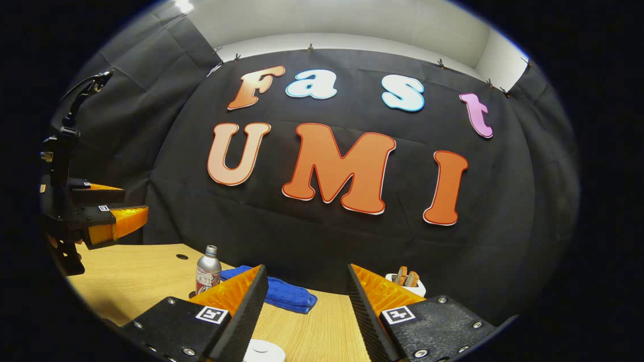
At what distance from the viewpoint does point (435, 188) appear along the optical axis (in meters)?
0.551

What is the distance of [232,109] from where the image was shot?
0.763 meters

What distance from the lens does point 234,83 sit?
2.660 ft

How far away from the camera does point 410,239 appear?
1.818ft

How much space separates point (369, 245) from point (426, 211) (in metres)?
0.241

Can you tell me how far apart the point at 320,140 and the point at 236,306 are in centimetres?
63.6

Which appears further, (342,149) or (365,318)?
(342,149)

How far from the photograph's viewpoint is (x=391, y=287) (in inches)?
3.90

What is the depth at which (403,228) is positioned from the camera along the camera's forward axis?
0.565 meters

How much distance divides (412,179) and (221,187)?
2.382 ft

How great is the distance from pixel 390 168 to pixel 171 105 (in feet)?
3.898

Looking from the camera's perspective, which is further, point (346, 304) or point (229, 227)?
point (229, 227)

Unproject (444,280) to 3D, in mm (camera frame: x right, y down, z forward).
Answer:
(490, 426, 488)

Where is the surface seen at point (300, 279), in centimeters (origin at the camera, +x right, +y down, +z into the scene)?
(-7.5, 42.7, 60.7)

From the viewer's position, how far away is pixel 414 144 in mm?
593

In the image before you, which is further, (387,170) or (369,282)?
(387,170)

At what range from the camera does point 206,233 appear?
2.114ft
